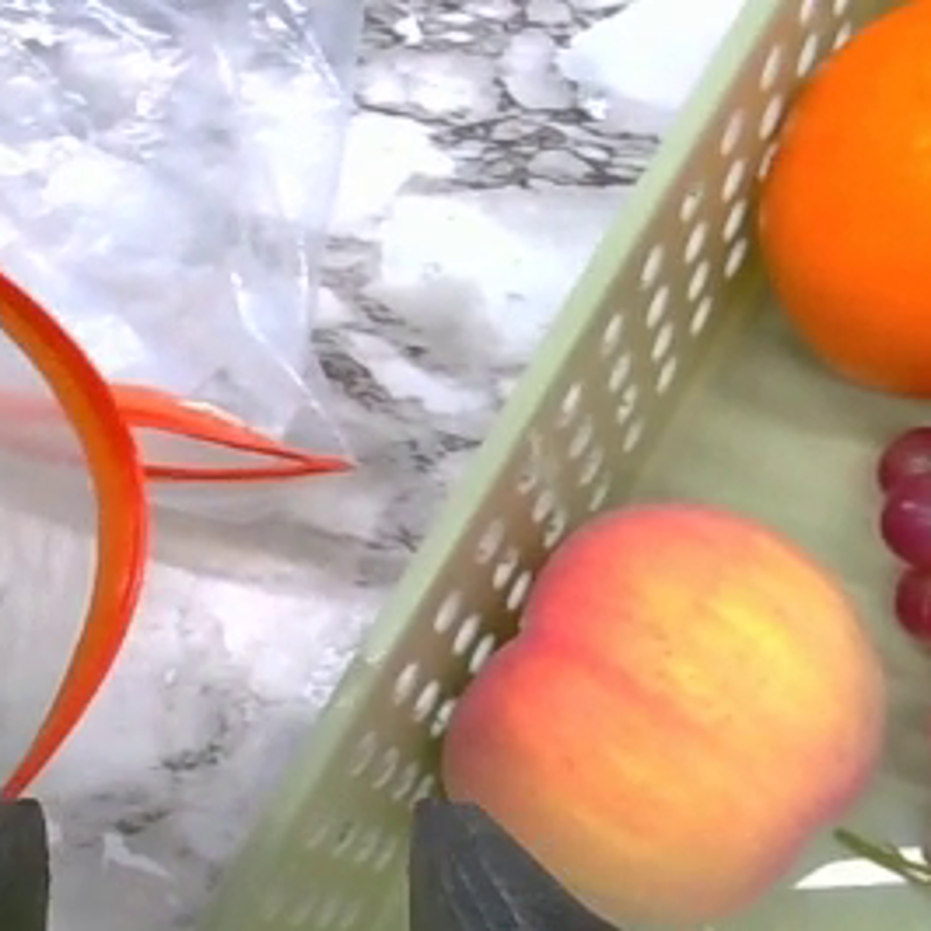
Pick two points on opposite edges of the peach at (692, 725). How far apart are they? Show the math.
True span ≈ 6.3 cm
Edge pixels: (529, 595), (818, 827)
Span in pixels = √((818 - 529)² + (827 - 595)²) = 371 px
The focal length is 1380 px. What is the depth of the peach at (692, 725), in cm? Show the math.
Depth = focal length · true span / span in pixels = 1380 · 6.3 / 371 = 23.4 cm
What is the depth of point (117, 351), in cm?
35.9
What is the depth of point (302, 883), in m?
0.258
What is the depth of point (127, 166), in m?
0.370
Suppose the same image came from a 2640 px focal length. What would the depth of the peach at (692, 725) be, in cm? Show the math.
Depth = focal length · true span / span in pixels = 2640 · 6.3 / 371 = 44.8 cm
